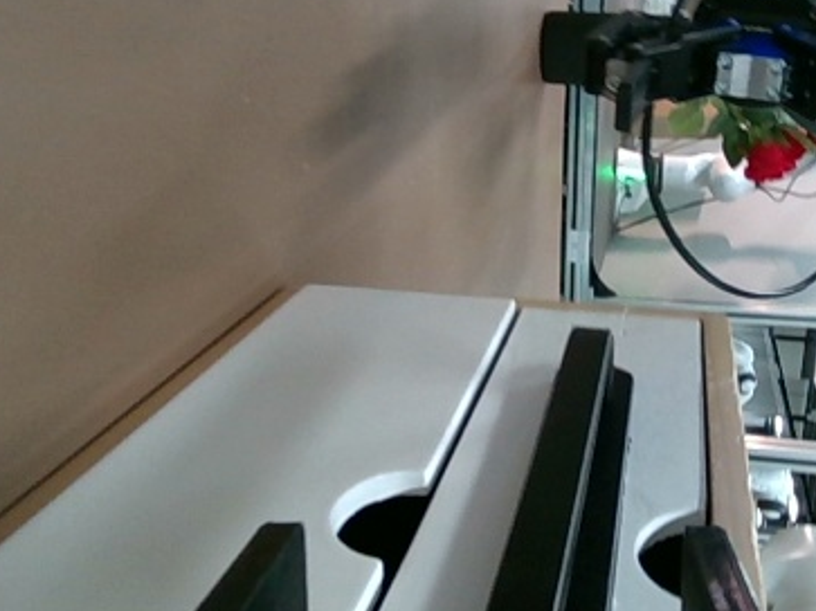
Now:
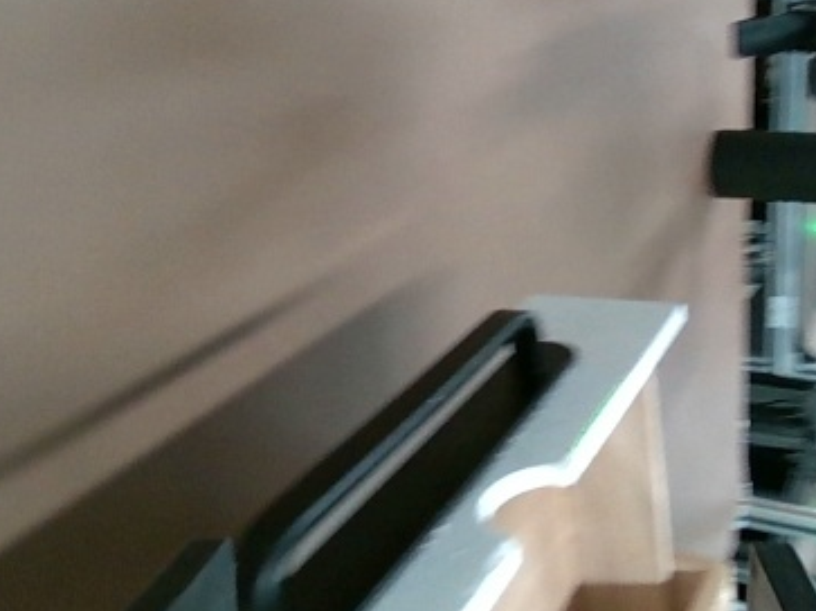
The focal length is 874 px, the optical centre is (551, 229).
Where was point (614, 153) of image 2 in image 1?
out of view
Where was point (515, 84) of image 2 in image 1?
out of view
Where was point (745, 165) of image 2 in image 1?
[579, 45]
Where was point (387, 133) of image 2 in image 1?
out of view
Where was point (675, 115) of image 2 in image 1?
out of view
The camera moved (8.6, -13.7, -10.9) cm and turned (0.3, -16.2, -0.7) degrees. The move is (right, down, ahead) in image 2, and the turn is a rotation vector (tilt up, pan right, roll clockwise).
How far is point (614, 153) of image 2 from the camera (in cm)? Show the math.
Match in image 1: out of view, so can't triangulate
Depth: about 84.4 cm
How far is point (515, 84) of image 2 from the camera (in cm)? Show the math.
Match in image 1: out of view, so can't triangulate
Depth: about 63.9 cm
